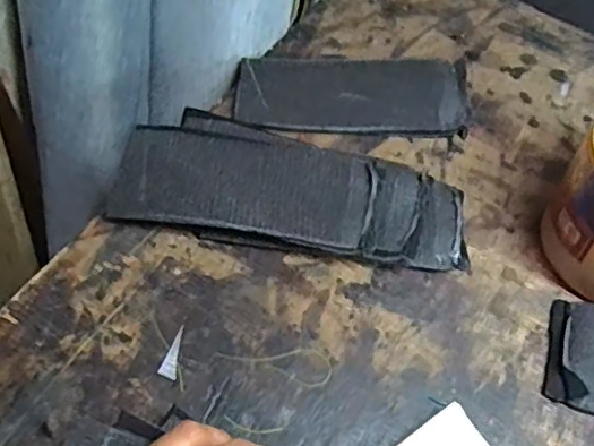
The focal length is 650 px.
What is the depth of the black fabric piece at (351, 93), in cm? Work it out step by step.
Edge pixels: (234, 97), (468, 100)
Actual span ≈ 18.8 cm
Span in pixels = √((468 − 234)² + (100 − 97)²) = 234 px
Depth = focal length × actual span ÷ span in pixels = 650 × 18.8 ÷ 234 = 52.2 cm
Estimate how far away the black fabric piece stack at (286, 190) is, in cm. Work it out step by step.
Edge pixels: (121, 158), (462, 226)
Actual span ≈ 24.7 cm
Span in pixels = √((462 − 121)² + (226 − 158)²) = 348 px
Depth = focal length × actual span ÷ span in pixels = 650 × 24.7 ÷ 348 = 46.1 cm
